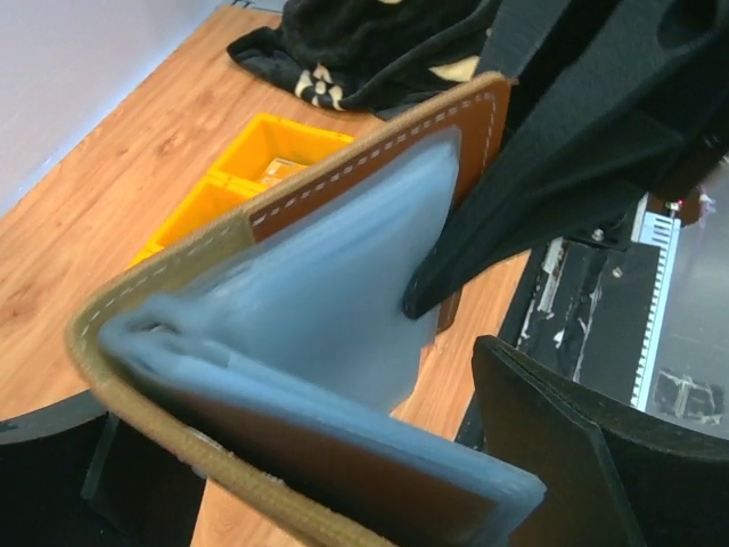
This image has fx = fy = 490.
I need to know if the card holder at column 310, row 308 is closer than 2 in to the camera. No.
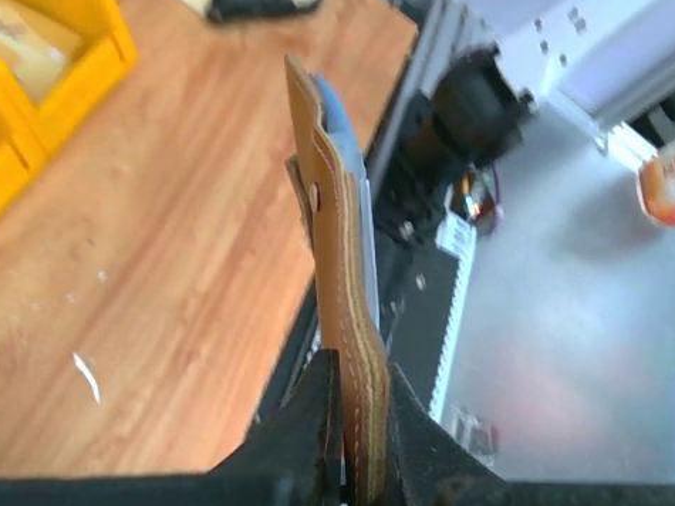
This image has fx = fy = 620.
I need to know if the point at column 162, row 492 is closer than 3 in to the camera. Yes.
